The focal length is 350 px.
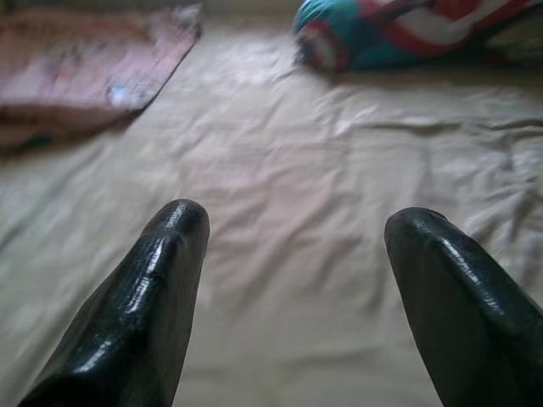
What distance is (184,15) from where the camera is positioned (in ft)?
3.505

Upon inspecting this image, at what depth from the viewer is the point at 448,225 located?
0.082 meters

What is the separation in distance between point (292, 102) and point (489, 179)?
16.38 inches

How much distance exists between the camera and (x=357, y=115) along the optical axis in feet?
2.315

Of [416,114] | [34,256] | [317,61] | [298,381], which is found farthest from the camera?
[317,61]

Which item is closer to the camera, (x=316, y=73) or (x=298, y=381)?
(x=298, y=381)

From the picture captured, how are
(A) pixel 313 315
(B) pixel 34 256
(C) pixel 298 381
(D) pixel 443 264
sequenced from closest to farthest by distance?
(D) pixel 443 264 < (C) pixel 298 381 < (A) pixel 313 315 < (B) pixel 34 256

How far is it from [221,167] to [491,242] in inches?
15.98

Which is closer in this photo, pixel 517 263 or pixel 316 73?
pixel 517 263

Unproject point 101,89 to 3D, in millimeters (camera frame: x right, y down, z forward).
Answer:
(-379, -254, 745)

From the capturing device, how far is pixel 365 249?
42.6 centimetres

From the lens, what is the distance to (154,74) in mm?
835

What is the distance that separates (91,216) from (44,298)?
133mm

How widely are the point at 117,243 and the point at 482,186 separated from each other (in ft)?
1.778

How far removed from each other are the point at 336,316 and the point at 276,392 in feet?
0.322

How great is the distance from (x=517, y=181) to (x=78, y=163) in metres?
0.718

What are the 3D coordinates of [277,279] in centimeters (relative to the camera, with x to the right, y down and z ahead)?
(0.5, 8.7, 39.5)

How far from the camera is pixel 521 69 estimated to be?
2.844 ft

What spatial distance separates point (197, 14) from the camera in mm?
1070

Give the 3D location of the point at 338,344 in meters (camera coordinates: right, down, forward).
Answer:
(0.065, 0.140, 0.336)

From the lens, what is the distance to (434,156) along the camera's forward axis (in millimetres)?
594

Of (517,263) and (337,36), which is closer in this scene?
(517,263)

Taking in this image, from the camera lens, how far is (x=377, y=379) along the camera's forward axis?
1.020 ft
